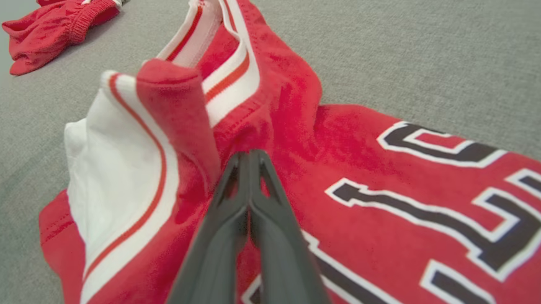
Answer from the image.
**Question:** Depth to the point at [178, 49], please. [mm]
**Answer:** It's about 162 millimetres away.

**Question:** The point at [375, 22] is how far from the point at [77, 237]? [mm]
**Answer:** Straight line: 245 millimetres.

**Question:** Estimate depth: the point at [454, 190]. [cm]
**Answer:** Estimated at 10.9 centimetres.

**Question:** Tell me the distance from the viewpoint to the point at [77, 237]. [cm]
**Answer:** Somewhere near 15.3 centimetres.

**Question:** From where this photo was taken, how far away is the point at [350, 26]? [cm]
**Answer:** Roughly 23.7 centimetres from the viewpoint.

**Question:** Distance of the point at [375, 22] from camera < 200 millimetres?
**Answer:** No

